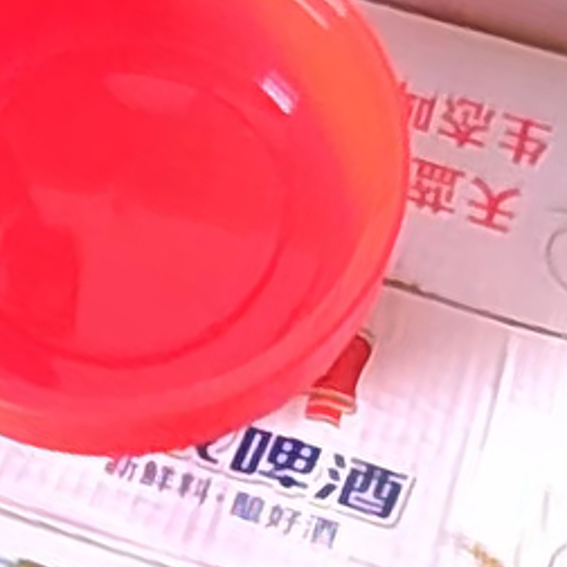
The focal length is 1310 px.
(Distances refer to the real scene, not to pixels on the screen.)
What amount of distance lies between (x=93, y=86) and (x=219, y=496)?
141mm

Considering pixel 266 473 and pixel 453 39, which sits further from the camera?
pixel 453 39

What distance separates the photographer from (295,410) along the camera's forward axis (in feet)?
1.455

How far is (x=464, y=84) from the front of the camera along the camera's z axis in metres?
0.497

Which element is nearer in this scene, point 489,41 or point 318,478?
point 318,478

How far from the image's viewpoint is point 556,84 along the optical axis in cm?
50.2

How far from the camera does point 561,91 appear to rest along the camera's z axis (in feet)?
1.642

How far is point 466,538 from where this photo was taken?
0.429m

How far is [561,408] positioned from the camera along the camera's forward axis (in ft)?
1.471

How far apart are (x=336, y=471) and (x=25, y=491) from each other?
10.1cm

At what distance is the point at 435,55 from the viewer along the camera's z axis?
50.4 centimetres

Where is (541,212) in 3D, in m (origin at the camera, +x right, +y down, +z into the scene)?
(0.093, -0.026, 0.475)

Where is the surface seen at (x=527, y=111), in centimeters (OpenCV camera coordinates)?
(9.2, -6.5, 49.3)

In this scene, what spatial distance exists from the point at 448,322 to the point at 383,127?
92mm

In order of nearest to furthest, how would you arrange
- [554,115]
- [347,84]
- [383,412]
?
[347,84]
[383,412]
[554,115]

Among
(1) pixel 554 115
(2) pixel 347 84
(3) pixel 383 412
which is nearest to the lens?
(2) pixel 347 84

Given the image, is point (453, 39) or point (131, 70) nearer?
point (131, 70)

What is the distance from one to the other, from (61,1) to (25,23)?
14mm

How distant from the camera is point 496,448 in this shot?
442mm

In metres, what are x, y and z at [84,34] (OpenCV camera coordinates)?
(-0.067, -0.083, 0.432)

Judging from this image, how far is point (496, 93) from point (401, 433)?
0.458 ft

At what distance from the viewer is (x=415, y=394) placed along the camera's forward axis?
1.468ft
